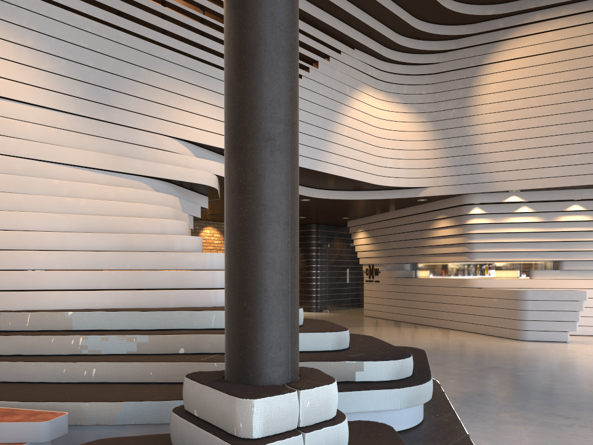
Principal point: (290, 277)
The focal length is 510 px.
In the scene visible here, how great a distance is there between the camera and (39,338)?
13.7ft

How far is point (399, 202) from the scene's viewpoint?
10835 mm

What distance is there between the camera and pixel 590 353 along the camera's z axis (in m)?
7.70

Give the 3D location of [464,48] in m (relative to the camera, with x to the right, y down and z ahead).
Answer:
(3.24, -4.28, 9.54)

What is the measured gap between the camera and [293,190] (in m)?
2.48

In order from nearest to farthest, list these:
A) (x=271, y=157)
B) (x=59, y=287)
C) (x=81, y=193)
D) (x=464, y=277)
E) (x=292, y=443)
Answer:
(x=292, y=443), (x=271, y=157), (x=59, y=287), (x=81, y=193), (x=464, y=277)

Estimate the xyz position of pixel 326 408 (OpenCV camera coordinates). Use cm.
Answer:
(17, 61, 240)

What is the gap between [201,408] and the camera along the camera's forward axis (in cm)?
243

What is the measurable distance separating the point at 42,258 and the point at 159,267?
1.03 meters

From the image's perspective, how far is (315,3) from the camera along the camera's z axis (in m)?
7.94

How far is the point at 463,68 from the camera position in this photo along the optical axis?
9.58 metres

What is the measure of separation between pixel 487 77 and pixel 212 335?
25.7ft

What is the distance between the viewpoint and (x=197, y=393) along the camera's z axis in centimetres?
247

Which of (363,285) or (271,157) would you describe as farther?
(363,285)

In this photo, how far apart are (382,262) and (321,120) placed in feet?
18.7

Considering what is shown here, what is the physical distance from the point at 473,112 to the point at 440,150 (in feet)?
2.87

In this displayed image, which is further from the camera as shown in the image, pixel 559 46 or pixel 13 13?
pixel 559 46

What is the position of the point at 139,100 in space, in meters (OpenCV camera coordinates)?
(-1.73, -2.03, 5.86)

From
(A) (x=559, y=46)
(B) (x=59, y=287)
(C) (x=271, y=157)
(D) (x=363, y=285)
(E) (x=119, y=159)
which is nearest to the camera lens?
(C) (x=271, y=157)

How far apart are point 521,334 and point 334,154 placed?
463 centimetres

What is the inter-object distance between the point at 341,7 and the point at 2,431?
25.1 feet

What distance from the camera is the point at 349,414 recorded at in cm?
382

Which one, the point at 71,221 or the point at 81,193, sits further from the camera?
the point at 81,193
